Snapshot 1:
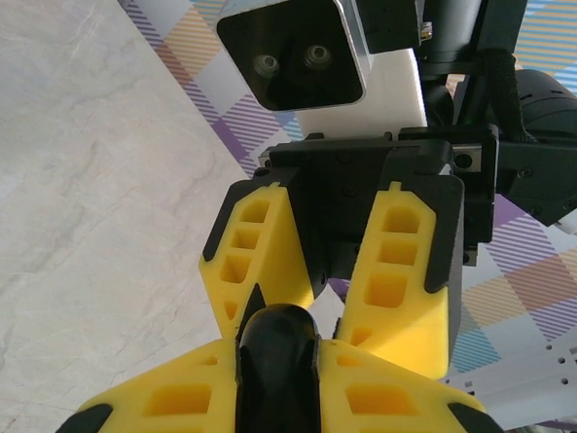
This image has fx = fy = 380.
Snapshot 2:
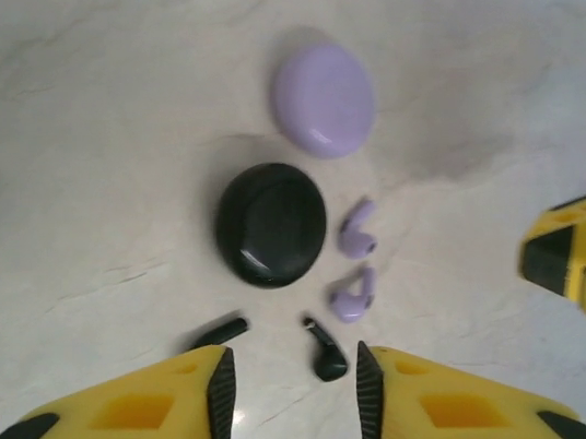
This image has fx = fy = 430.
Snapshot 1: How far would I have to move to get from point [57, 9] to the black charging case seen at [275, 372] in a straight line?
About 61.4 centimetres
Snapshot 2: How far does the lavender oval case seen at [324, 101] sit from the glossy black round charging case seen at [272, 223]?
About 5.5 centimetres
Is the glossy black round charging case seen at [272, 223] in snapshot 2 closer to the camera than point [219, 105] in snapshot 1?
Yep
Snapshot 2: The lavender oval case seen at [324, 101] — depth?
About 17.3 centimetres
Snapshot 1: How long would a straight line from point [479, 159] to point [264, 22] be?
About 8.8 centimetres
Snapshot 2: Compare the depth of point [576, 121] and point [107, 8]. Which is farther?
Point [576, 121]
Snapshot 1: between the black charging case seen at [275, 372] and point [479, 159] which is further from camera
Point [479, 159]
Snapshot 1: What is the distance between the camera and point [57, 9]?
About 50.6 centimetres
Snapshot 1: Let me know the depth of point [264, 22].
About 11.2 centimetres
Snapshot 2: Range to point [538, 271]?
About 16.4 centimetres
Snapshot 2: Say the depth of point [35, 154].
About 12.9 centimetres
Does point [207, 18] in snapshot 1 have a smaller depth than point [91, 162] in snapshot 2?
Nope
